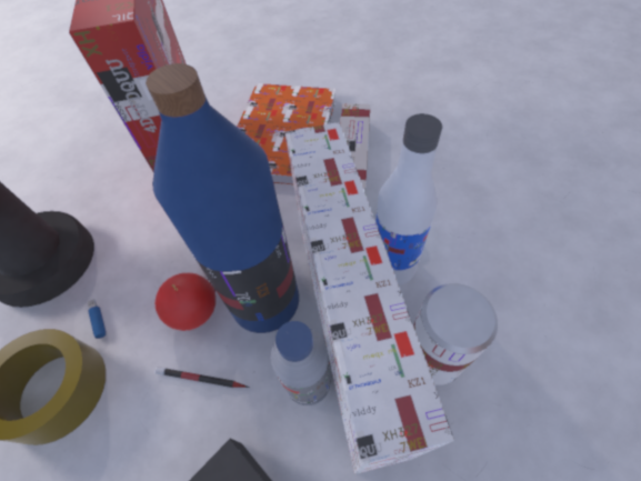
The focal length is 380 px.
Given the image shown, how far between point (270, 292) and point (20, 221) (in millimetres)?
313

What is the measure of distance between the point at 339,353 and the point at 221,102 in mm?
599

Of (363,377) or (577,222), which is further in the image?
(577,222)

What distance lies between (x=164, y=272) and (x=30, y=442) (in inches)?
8.63

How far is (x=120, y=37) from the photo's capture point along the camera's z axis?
0.320 metres

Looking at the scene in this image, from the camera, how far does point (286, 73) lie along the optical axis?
2.453 ft

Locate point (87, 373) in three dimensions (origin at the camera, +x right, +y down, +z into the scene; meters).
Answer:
(-0.247, 0.141, 0.404)

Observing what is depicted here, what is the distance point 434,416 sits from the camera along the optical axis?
22.7 centimetres

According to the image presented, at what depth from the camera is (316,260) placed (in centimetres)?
29.1

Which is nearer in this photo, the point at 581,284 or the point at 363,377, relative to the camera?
the point at 363,377

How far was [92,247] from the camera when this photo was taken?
1.736 feet

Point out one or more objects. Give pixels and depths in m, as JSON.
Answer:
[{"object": "box", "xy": [362, 310], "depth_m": 0.266}, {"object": "plug", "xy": [96, 320], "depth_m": 0.464}, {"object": "bottle", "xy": [410, 197], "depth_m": 0.350}]

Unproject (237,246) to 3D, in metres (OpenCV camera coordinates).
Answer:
(-0.066, 0.005, 0.297)

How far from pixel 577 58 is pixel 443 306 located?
697 millimetres

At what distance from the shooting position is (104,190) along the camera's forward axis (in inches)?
23.56

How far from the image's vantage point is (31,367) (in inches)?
17.17

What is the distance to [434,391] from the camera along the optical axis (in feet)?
0.769
